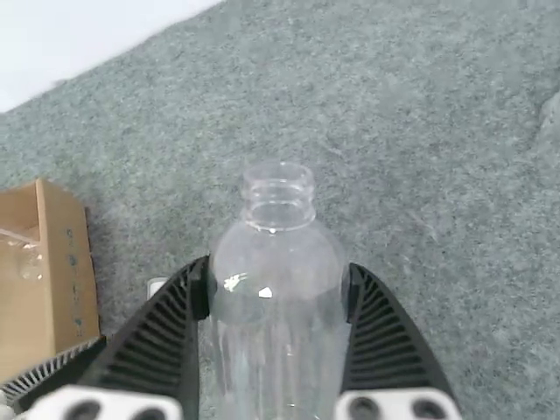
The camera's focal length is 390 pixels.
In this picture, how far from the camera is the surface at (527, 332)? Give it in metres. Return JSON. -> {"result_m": 0.254}
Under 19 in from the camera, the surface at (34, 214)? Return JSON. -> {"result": true}
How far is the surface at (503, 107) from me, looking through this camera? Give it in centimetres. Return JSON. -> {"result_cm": 35.5}
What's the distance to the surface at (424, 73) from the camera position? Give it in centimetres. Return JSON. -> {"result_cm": 38.5}
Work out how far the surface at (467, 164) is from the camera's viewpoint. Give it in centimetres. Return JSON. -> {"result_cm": 33.4}
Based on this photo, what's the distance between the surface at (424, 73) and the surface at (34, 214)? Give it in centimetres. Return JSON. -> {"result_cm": 37.7}
